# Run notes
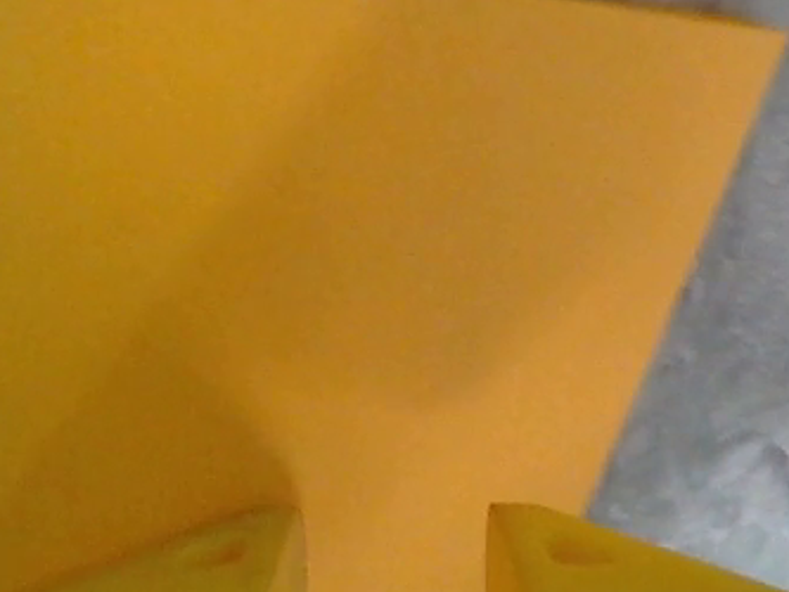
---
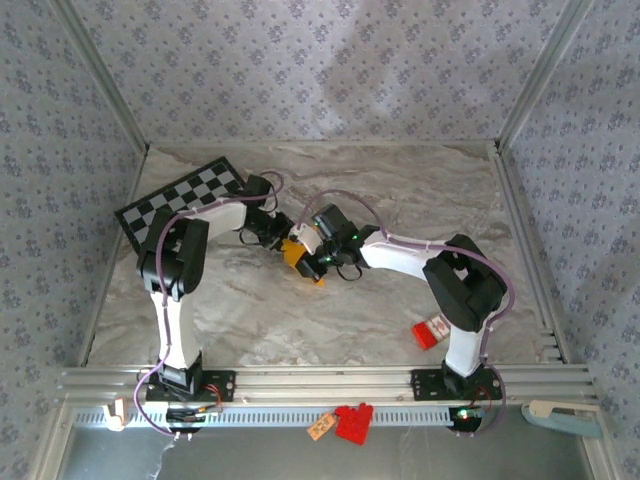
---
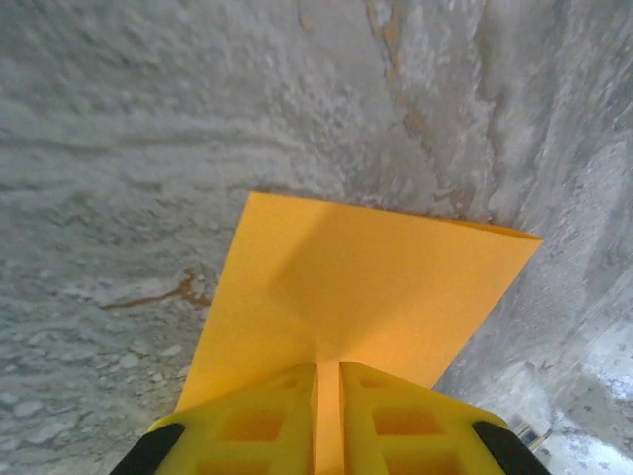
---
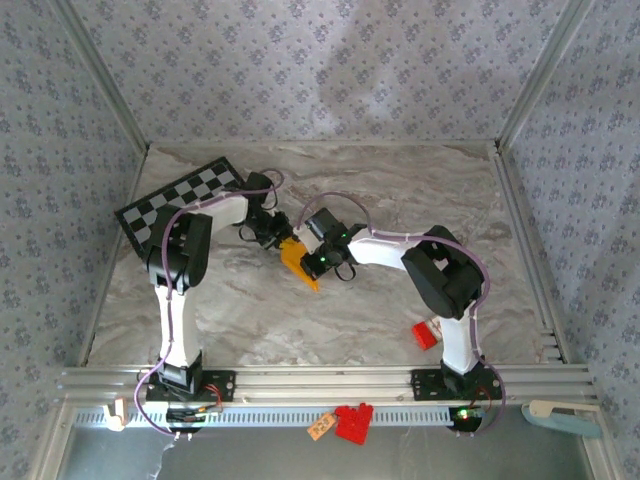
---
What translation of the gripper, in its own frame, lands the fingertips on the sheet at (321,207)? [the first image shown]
That's 6 millimetres left, 36 millimetres up and 5 millimetres forward.
